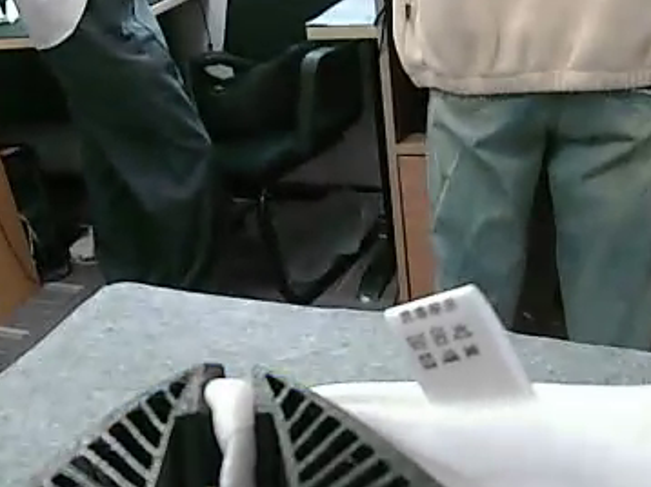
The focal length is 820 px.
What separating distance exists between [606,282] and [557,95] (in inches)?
11.16

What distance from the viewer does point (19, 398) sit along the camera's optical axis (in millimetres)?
644

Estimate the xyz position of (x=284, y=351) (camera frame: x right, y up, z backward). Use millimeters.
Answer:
(-33, -88, -669)

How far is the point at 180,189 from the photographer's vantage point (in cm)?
179.6

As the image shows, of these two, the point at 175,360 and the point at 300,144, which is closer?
the point at 175,360

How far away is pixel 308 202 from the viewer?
244.0 cm

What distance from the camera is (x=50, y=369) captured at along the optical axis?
2.220 feet

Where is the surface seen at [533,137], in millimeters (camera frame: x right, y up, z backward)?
(277, 142, -1124)

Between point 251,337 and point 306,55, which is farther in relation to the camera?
point 306,55

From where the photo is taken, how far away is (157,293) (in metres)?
0.767

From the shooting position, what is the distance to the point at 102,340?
2.317 ft

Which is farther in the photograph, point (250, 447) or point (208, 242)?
point (208, 242)

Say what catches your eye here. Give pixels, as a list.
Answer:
- small label (455, 344)

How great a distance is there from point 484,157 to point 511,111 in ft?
0.241

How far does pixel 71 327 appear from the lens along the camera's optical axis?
728 mm

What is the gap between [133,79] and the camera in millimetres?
1663

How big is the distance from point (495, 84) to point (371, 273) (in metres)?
1.063

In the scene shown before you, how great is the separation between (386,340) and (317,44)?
145.1cm
